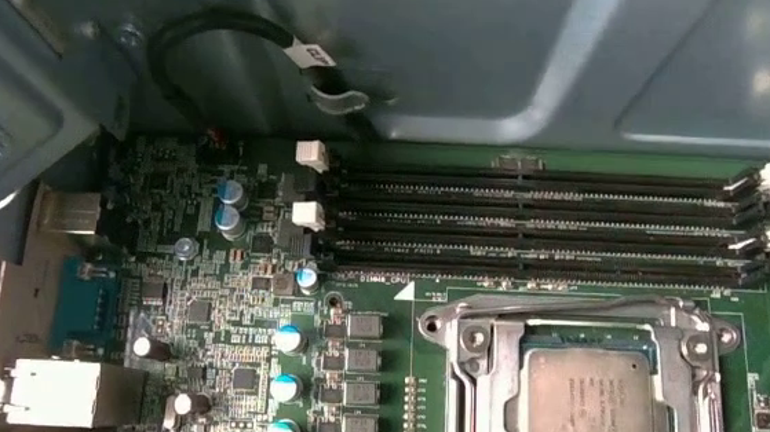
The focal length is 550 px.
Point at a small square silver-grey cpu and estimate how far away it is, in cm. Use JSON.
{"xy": [591, 424], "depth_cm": 16.1}
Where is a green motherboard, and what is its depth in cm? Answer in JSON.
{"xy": [229, 365], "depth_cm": 17.2}
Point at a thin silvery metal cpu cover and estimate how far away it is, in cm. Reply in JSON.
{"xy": [507, 427], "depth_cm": 16.2}
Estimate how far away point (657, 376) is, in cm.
16.5
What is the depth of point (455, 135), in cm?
18.8
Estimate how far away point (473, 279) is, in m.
0.177
